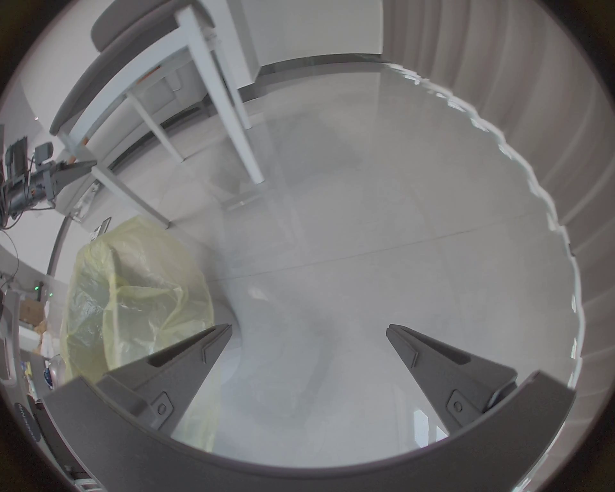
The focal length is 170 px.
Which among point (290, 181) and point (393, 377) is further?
point (290, 181)

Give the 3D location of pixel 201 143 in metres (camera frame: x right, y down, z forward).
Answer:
(-0.682, -0.661, 0.847)

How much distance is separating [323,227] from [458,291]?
0.42 m

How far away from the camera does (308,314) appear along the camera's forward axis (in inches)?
14.22

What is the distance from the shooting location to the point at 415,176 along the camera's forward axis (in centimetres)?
55.5

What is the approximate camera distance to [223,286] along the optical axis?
1.328ft

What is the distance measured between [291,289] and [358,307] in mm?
164

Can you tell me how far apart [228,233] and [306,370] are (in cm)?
42.8

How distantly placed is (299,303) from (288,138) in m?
0.75

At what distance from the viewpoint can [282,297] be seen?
1.258 ft

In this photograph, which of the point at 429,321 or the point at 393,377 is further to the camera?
the point at 429,321

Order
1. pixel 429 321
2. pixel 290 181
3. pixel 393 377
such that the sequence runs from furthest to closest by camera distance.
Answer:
pixel 290 181, pixel 429 321, pixel 393 377

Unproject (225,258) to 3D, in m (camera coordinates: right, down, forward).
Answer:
(-0.231, 0.035, 0.442)

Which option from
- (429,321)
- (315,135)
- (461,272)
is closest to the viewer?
(429,321)

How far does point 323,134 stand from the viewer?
28.68 inches

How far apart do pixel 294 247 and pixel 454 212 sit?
1.853ft

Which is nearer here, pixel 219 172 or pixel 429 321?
pixel 429 321

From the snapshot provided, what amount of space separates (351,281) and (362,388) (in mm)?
243

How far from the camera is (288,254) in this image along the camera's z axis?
436 mm

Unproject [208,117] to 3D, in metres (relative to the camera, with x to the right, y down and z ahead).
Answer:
(-0.870, -1.124, 1.093)

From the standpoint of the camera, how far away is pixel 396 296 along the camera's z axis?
36.3 centimetres

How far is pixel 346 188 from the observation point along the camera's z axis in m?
0.54

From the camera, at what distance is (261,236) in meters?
0.47
